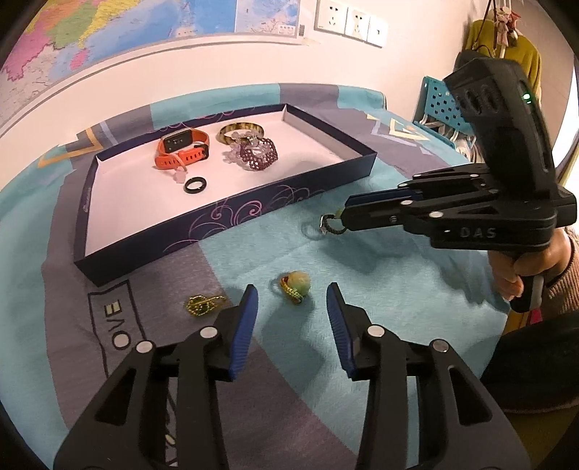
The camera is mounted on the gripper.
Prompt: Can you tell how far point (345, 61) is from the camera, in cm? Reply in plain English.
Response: Seen from the camera, point (345, 61) lies at a depth of 42.2 centimetres.

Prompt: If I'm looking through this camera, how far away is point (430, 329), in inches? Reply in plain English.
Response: In this image, the depth of point (430, 329) is roughly 5.0 inches.

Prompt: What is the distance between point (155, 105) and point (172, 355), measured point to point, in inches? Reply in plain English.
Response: The distance separating point (155, 105) and point (172, 355) is roughly 14.9 inches.

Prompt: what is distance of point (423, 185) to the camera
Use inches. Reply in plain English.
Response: From where the picture was taken, point (423, 185) is about 5.8 inches away.

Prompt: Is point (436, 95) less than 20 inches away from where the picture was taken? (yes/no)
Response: No.

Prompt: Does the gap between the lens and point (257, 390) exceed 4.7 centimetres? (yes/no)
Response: Yes.

